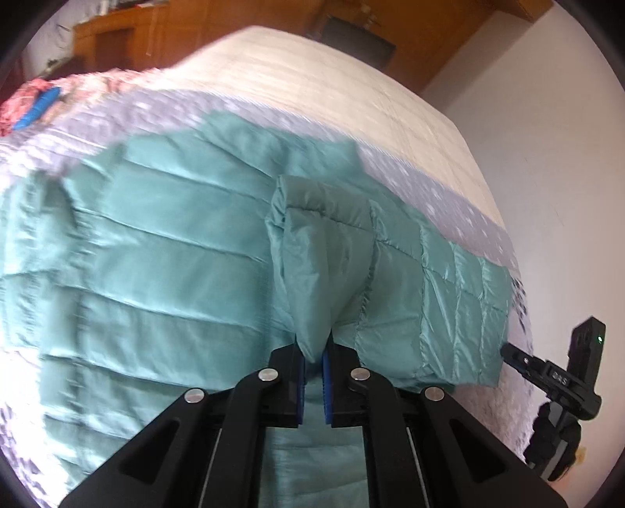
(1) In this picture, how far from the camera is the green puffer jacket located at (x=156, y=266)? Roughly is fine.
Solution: I'd say 15 cm.
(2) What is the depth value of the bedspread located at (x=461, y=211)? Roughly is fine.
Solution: The camera is 44 cm from the bedspread located at (x=461, y=211).
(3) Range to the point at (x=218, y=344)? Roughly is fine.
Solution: About 16 cm.
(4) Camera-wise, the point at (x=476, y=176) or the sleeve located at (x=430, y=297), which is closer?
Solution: The nearer one is the sleeve located at (x=430, y=297).
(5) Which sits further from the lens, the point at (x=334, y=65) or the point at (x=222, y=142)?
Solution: The point at (x=334, y=65) is deeper.
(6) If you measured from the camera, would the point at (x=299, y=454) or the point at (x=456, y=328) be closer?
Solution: Pretty sure it's the point at (x=299, y=454).
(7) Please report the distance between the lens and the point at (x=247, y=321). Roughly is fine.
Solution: Depth: 17 cm.
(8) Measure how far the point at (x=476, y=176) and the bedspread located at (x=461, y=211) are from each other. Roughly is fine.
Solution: 34 cm or so.
